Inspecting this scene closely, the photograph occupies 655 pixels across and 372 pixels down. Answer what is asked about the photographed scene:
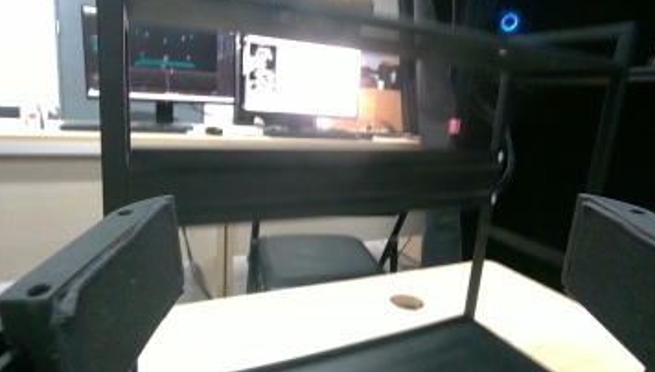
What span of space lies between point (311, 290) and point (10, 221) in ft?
4.074

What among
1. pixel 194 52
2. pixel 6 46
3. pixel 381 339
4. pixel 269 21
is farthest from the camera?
pixel 6 46

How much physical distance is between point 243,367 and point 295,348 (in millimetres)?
60

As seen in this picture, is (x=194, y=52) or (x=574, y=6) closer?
(x=574, y=6)

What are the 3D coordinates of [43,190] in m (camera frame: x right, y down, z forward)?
(-0.936, 0.015, 1.322)

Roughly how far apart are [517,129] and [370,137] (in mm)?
696

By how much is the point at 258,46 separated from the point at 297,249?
39.39 inches

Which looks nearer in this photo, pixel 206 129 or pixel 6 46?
pixel 206 129

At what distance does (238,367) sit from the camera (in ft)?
1.293

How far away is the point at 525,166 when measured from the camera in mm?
1497

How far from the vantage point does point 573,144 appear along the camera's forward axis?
1327 millimetres

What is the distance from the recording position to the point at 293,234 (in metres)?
1.525

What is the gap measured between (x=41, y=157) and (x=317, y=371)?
4.354 feet

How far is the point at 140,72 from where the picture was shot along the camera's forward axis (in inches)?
66.34

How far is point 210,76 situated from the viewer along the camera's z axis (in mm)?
1818

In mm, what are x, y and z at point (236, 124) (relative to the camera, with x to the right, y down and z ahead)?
(-445, -302, 1966)

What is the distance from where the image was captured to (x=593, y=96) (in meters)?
1.246

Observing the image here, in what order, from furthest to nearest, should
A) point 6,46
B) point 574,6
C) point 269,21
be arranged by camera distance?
point 6,46 → point 574,6 → point 269,21

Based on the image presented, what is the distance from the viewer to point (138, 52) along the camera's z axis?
167.0 cm

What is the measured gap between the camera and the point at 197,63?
178.5 centimetres

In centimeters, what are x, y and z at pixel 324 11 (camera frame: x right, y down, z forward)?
(-0.2, -12.3, 28.1)

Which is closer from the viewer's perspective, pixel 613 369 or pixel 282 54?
pixel 613 369

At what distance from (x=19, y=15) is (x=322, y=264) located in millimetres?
3037
